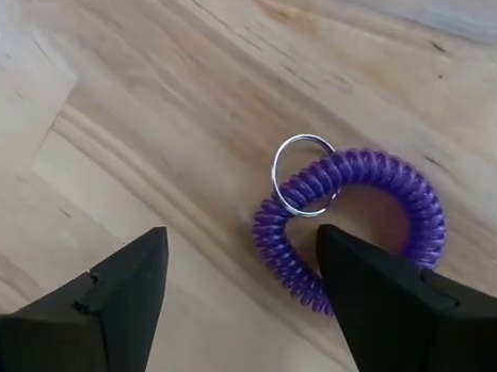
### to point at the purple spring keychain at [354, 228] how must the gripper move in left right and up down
Translate 3.1 cm to the right and 0.7 cm up.

